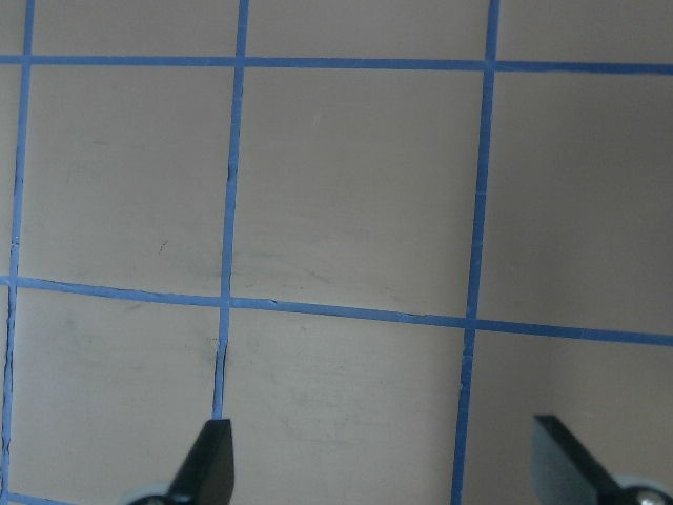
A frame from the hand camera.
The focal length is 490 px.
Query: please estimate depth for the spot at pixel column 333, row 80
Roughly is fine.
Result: 47 cm
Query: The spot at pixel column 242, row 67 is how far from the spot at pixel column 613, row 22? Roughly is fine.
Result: 35 cm
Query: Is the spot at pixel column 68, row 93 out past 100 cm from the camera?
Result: no
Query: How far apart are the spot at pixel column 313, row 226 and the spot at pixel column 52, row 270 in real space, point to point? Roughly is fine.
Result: 29 cm
